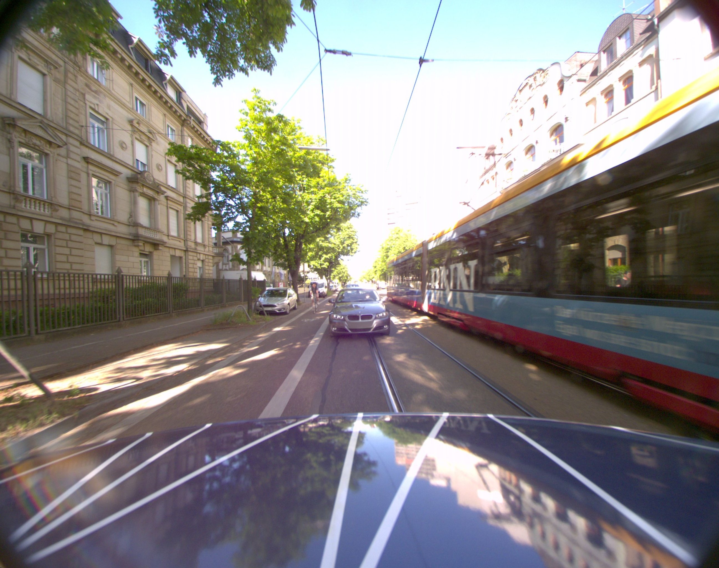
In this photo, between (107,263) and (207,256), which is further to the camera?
(207,256)

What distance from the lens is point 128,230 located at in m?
16.4

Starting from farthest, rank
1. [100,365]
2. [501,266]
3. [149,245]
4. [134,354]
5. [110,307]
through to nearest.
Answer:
[149,245] > [110,307] > [134,354] > [100,365] > [501,266]

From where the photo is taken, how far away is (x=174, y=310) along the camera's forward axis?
12256mm

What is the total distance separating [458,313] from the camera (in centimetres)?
701

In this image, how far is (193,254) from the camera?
22741mm

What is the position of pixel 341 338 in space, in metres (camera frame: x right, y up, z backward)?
(-0.51, -1.36, -6.64)

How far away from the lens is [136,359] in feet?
19.9

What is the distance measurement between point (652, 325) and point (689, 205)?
2831 mm

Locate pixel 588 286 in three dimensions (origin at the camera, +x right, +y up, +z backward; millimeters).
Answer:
(2799, 6, -3101)

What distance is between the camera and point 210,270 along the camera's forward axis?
83.6 feet

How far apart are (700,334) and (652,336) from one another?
342 millimetres

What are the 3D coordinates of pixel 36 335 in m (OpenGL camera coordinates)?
(-8.76, -1.32, -6.82)

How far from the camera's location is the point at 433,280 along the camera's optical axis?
932 cm

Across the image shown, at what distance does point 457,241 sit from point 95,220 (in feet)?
63.0

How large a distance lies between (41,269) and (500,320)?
19.5m

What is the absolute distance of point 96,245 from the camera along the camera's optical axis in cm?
1454

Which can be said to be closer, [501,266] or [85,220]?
[501,266]

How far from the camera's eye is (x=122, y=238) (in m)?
15.7

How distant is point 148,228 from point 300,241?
1084 cm

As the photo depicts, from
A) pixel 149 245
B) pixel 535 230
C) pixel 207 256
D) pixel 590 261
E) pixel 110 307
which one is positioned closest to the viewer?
pixel 590 261

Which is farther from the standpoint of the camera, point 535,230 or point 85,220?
point 85,220

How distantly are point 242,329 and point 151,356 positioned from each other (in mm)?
3386
